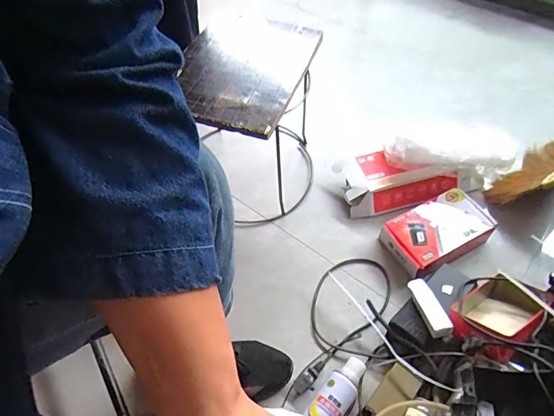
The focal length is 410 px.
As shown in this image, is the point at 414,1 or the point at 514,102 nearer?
the point at 514,102

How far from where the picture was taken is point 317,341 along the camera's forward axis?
0.737 meters

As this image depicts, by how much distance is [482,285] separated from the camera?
2.445 feet

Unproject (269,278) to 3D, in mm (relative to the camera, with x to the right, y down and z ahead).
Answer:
(-14, 138, 805)

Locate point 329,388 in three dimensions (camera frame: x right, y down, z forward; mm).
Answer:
(84, 286, 647)

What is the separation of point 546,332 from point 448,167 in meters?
0.368

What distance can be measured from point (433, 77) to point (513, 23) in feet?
0.983

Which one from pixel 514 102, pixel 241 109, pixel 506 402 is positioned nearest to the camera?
pixel 506 402

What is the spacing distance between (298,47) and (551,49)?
779 mm

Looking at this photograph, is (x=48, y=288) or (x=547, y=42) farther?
(x=547, y=42)

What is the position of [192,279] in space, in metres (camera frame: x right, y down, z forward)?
(-0.049, 0.042, 0.238)

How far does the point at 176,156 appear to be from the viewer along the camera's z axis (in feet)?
0.799

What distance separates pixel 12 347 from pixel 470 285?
71.9 centimetres

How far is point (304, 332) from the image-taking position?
2.445 feet

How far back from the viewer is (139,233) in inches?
8.97

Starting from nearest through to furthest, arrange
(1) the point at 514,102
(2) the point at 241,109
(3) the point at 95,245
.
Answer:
(3) the point at 95,245
(2) the point at 241,109
(1) the point at 514,102

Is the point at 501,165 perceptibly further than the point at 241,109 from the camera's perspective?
Yes

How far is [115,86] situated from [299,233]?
0.683 m

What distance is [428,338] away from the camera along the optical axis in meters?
0.671

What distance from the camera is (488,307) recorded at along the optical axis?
747mm

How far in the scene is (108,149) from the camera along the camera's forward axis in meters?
0.231

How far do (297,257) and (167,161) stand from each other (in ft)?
2.056

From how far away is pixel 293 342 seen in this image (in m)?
0.733
